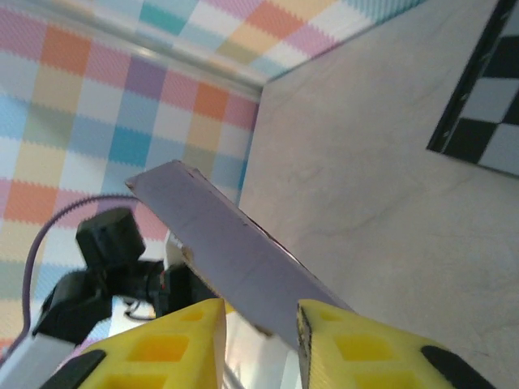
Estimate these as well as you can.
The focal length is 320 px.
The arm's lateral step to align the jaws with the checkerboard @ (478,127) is 21.2 cm to the right.
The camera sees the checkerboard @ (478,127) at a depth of 30.4 cm.
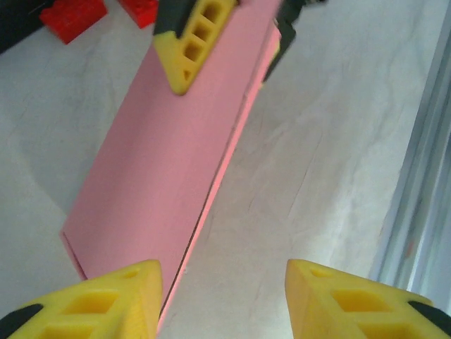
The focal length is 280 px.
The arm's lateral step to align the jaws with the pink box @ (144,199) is 4.7 cm to the left.
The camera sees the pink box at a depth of 16.8 cm.
